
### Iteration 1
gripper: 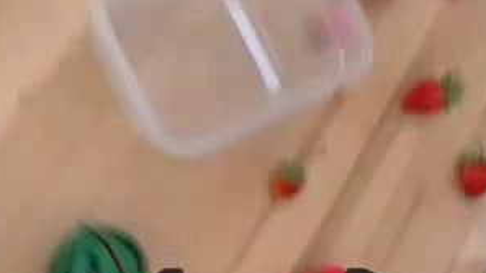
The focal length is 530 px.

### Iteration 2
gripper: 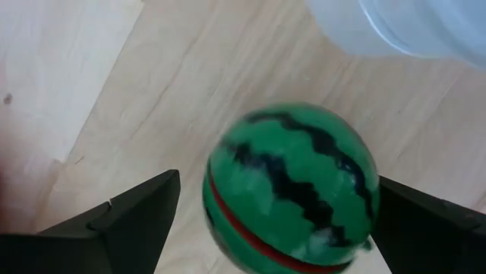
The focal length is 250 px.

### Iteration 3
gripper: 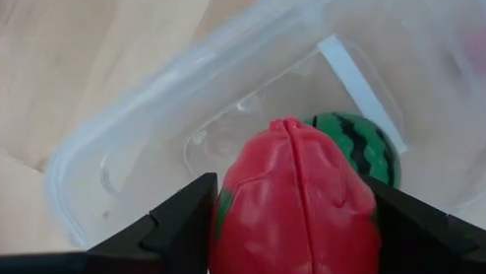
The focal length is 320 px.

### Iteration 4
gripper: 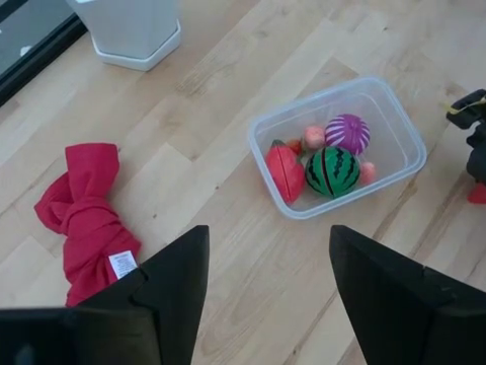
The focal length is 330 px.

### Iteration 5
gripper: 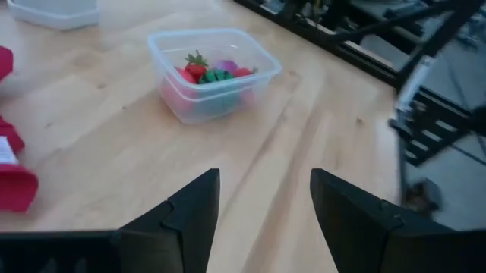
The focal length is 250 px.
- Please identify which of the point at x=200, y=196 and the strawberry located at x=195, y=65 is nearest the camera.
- the point at x=200, y=196
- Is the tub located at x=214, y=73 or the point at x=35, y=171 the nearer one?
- the point at x=35, y=171
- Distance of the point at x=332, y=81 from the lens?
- 23.2in
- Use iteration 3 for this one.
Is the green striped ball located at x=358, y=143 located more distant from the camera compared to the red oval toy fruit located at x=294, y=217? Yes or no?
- yes
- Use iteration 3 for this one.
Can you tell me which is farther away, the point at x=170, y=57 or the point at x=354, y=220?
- the point at x=170, y=57
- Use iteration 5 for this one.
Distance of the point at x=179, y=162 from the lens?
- 12.3in
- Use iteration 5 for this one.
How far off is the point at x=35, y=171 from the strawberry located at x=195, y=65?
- 9.2in
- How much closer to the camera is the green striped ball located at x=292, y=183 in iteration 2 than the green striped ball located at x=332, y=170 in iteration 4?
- 11.6in
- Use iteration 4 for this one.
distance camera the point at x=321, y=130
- 16.3in
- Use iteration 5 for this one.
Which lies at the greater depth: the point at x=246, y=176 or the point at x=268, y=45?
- the point at x=268, y=45
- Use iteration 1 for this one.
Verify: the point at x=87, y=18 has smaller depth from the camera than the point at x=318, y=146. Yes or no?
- yes
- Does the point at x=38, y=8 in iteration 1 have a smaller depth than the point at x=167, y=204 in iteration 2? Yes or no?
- no
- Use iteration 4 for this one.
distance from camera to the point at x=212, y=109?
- 17.6in
